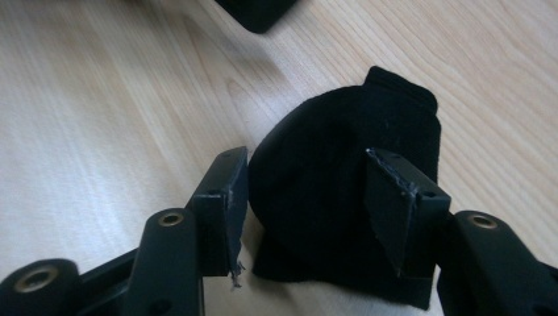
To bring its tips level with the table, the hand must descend 20 mm.
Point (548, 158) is 0 mm above the table.
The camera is 123 mm above the table.
